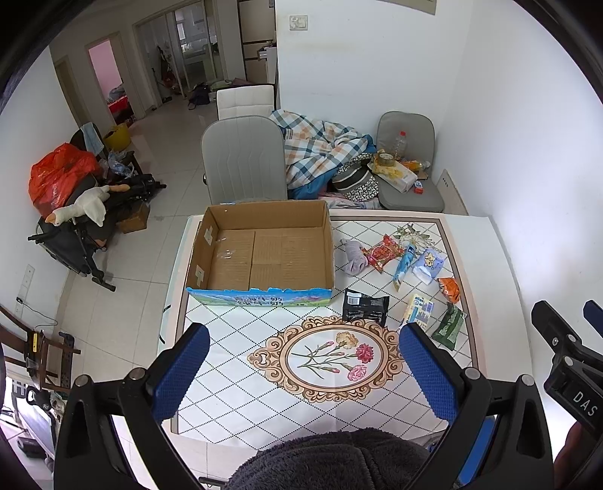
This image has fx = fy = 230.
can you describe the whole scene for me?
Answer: a two-armed setup with blue-padded grippers is facing a table covered with a patterned cloth, with an open cardboard box and a bunch of colorful packets on it. grey chairs stand behind the table, one piled with stuff and another next to a heap of checked fabric. off to the left there's a tiled floor, a black chair loaded with things including a red plastic bag, and a hallway leading to other rooms.
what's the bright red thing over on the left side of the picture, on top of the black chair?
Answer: a red plastic bag
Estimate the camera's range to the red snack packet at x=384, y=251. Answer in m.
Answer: 0.623 meters
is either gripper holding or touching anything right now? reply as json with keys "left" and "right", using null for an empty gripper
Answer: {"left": null, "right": null}
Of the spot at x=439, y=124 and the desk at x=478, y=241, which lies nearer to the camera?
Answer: The desk at x=478, y=241
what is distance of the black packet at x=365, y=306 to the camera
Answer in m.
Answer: 0.527 meters
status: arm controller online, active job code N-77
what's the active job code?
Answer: N-77
